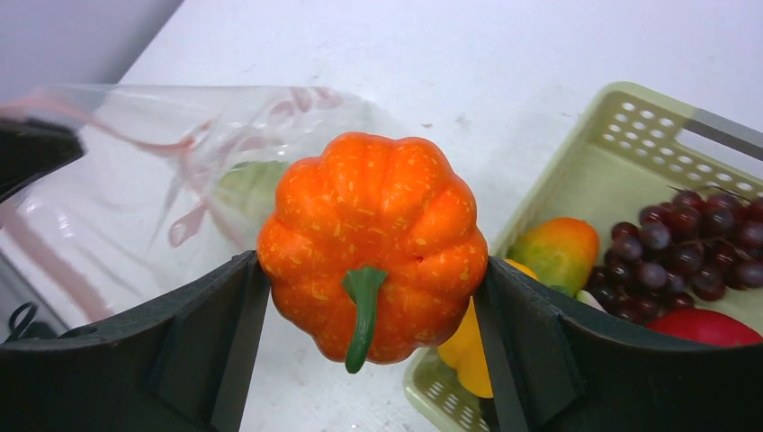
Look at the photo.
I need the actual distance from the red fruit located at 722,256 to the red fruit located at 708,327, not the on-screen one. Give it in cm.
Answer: Around 6.0 cm.
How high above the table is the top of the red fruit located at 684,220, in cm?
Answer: Around 6.8 cm.
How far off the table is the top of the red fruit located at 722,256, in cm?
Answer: Around 5.2 cm.
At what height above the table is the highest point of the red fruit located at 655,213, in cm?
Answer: Around 5.5 cm.
